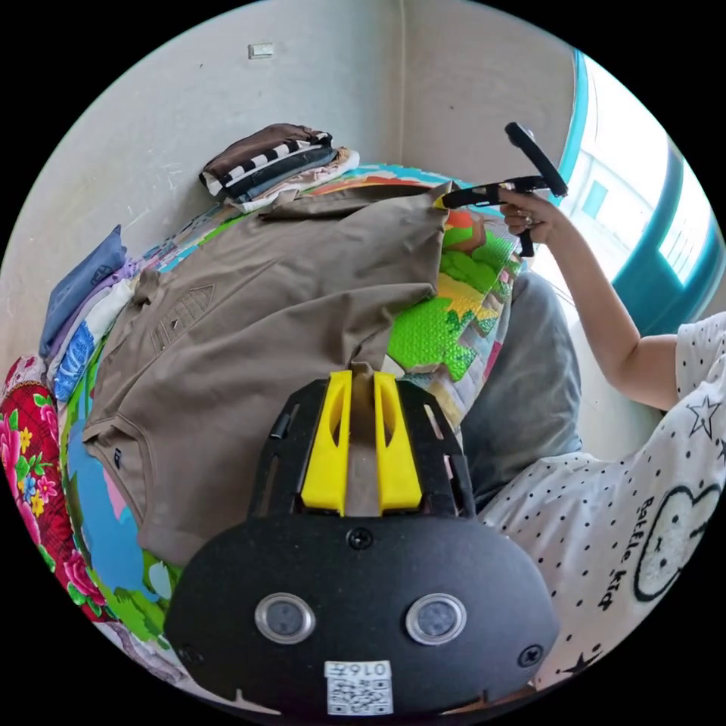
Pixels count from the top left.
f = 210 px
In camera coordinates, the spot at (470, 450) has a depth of 481 millimeters.
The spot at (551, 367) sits 325 millimeters from the camera.
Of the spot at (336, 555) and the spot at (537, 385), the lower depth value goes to the spot at (336, 555).
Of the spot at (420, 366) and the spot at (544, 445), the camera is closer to the spot at (420, 366).
